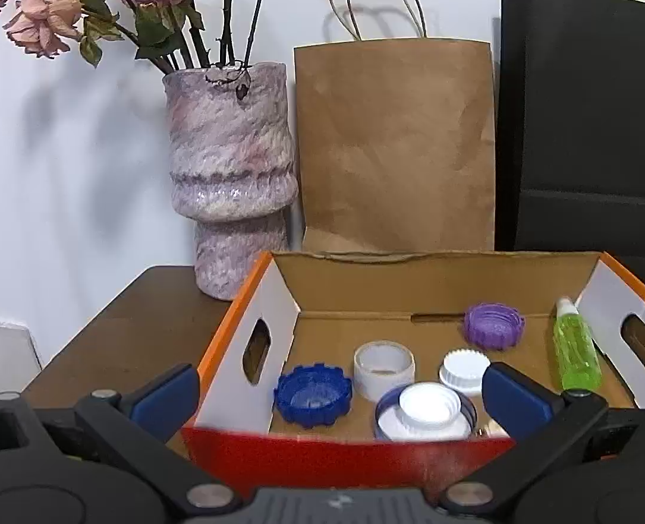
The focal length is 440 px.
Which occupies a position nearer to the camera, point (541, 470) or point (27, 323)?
point (541, 470)

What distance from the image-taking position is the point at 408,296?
0.41 metres

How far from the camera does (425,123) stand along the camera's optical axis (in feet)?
1.35

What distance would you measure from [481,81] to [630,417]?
1.290ft

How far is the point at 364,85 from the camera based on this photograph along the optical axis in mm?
418

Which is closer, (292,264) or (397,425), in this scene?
(397,425)

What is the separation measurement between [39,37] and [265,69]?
21.1 centimetres

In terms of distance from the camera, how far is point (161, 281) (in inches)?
20.51

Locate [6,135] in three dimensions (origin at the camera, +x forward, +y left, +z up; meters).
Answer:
(0.557, 0.509, 0.200)

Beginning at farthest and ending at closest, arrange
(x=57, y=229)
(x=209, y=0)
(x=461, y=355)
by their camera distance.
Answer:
(x=57, y=229), (x=209, y=0), (x=461, y=355)

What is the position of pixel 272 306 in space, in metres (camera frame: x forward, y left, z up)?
(0.367, 0.042, -0.037)

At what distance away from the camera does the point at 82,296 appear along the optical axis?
0.65 metres

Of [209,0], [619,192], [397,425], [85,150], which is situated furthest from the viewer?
[85,150]

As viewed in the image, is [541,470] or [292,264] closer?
[541,470]

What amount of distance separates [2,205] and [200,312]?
47.3 centimetres

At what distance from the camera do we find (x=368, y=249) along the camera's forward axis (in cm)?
46.5

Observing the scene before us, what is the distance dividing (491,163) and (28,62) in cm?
64.9

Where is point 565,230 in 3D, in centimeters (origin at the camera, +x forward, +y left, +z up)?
(38.1, -23.3, 3.0)

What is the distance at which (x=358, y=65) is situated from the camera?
0.41 m

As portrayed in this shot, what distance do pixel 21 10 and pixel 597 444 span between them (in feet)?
1.45

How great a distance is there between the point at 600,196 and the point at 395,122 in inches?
8.52

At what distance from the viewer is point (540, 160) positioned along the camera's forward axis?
363mm

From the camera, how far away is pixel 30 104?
1.747 feet
